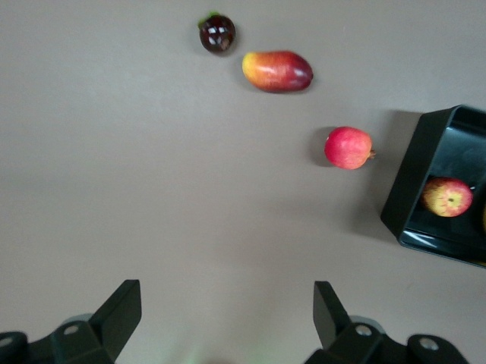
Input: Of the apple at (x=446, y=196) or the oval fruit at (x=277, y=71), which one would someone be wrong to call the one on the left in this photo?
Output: the apple
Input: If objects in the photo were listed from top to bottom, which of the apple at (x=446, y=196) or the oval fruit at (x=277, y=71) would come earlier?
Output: the oval fruit
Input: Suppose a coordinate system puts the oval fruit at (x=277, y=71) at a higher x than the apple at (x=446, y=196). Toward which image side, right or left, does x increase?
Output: left
